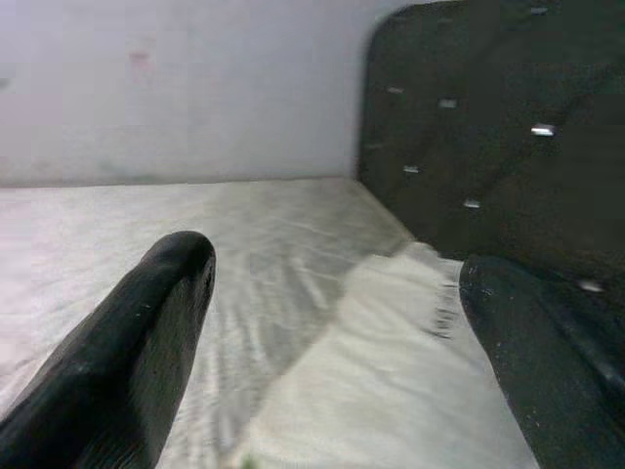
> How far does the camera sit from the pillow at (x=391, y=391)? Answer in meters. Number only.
0.392
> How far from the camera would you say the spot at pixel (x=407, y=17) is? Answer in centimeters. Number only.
106.8
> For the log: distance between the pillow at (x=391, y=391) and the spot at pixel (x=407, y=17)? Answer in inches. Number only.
40.0
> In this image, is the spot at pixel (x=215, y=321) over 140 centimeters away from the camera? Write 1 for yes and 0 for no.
0
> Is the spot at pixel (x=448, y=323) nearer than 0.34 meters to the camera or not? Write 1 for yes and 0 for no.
0
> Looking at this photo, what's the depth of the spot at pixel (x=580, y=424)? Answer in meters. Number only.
0.063
